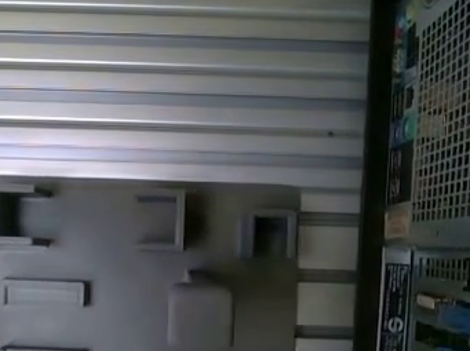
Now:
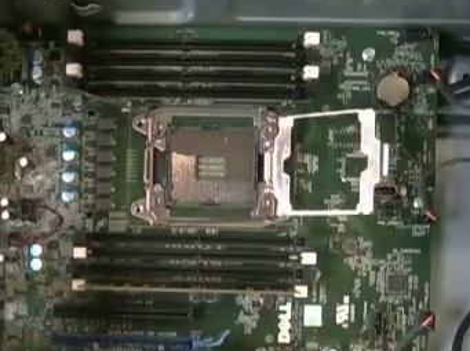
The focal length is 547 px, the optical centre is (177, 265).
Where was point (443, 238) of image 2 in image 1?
out of view
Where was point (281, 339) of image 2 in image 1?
out of view
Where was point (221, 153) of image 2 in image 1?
out of view
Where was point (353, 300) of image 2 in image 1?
out of view
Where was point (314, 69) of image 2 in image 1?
out of view
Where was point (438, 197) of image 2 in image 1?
out of view
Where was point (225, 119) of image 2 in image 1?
out of view
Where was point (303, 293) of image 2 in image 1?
out of view
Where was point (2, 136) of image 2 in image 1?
hidden
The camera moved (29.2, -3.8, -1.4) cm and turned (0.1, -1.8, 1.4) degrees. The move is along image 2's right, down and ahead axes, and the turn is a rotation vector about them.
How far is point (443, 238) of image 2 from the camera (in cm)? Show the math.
Match in image 1: out of view, so can't triangulate
Estimated depth ≈ 36.7 cm
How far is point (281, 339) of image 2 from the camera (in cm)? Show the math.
Match in image 1: out of view, so can't triangulate
Estimated depth ≈ 35.9 cm
